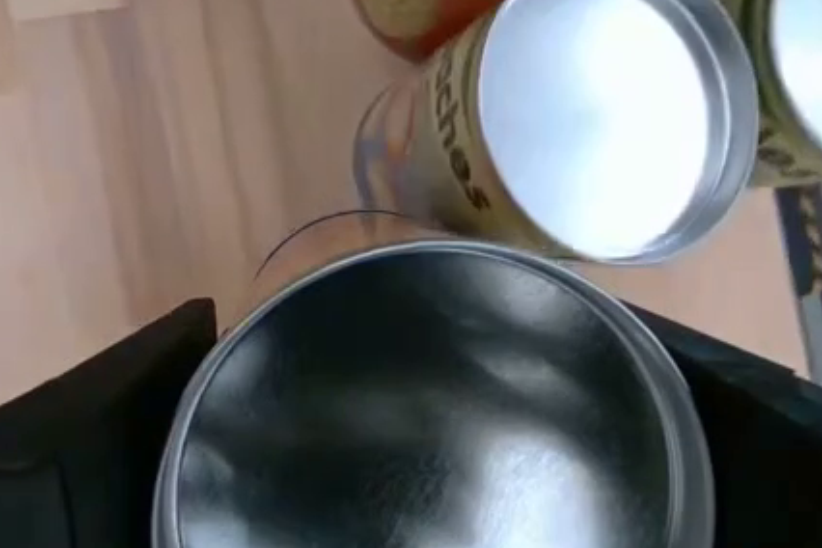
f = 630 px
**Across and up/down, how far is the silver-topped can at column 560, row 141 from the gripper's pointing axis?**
right: 3.1 centimetres, up: 2.5 centimetres

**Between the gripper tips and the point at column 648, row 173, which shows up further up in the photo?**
the point at column 648, row 173

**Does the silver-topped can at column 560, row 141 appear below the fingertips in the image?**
no

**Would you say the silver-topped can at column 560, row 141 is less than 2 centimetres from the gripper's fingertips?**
no

